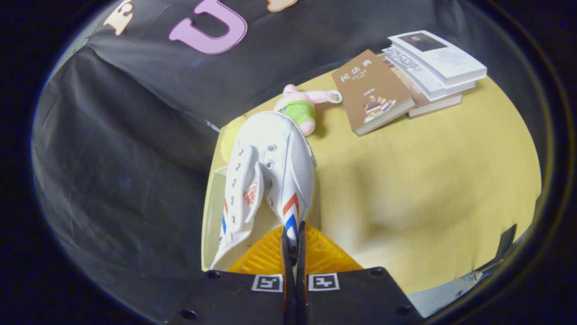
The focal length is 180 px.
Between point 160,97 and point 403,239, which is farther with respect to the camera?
point 160,97

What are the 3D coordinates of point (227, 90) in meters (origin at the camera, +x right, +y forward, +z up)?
(-0.302, 0.770, 0.403)

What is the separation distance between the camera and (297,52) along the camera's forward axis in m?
0.603

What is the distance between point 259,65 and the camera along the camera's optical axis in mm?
660

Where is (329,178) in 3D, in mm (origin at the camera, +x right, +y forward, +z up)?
(99, 423, -45)

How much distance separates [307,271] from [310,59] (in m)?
0.801

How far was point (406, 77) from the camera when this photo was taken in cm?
34.4

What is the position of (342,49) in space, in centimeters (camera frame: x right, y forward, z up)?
(22.1, 57.0, 53.8)

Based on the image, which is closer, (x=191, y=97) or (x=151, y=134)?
(x=151, y=134)

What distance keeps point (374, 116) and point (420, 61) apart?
0.228 m

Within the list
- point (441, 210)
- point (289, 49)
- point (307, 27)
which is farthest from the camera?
point (289, 49)

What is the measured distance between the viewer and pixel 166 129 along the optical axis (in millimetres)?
756

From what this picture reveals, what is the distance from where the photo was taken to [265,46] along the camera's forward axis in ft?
1.890

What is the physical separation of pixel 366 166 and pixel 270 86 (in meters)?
0.637

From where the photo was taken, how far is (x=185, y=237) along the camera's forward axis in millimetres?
682

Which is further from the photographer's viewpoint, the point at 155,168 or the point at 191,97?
the point at 191,97

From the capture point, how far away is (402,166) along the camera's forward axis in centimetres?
32.5

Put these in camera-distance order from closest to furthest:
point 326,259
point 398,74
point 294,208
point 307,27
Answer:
point 326,259 < point 294,208 < point 398,74 < point 307,27

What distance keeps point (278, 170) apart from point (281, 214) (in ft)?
0.133

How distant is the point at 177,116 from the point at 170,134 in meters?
0.136

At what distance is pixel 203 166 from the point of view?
0.911 m

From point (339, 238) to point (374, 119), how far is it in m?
0.313

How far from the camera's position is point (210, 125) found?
0.991 metres
